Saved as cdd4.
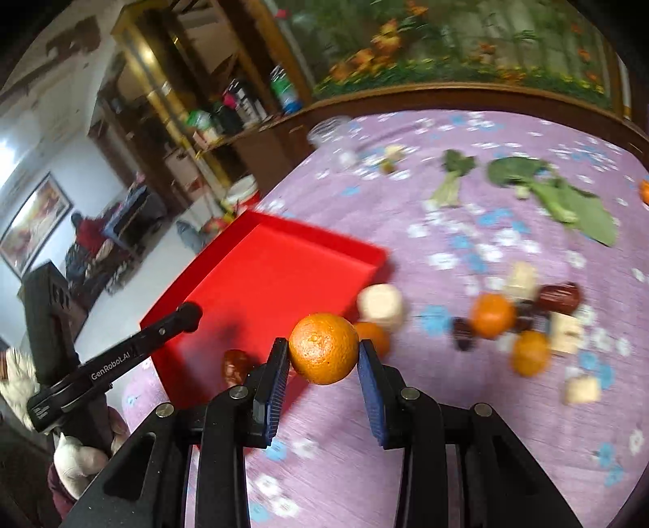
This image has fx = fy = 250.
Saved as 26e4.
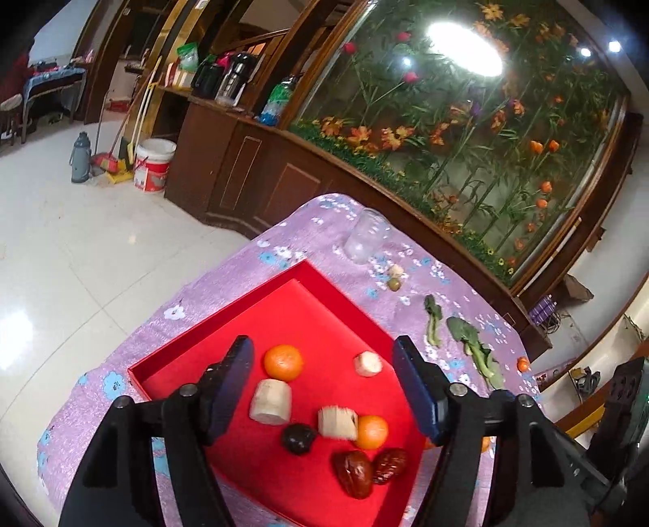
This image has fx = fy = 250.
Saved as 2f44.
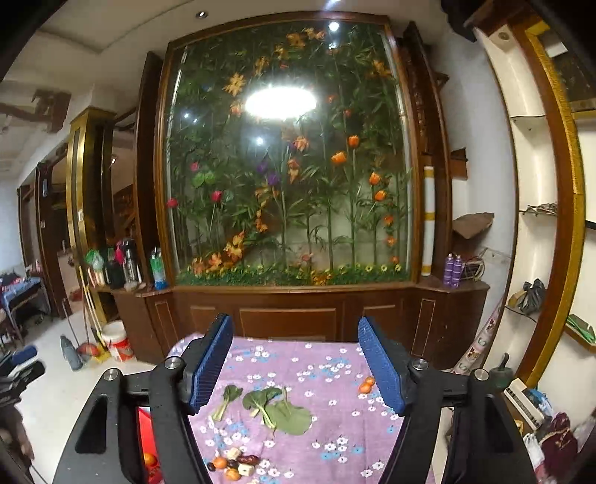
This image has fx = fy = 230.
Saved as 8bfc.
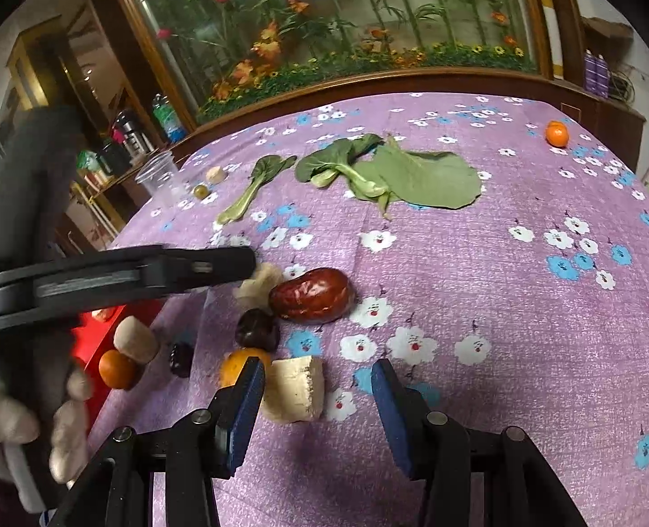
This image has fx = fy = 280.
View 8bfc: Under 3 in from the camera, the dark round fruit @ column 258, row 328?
No.

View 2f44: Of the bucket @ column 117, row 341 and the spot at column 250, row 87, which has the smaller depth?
Should be the spot at column 250, row 87.

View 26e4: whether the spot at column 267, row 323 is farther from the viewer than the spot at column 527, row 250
No.

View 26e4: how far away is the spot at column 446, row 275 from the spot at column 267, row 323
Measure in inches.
Looks like 24.1 in.

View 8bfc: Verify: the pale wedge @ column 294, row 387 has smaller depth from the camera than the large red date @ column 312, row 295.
Yes.

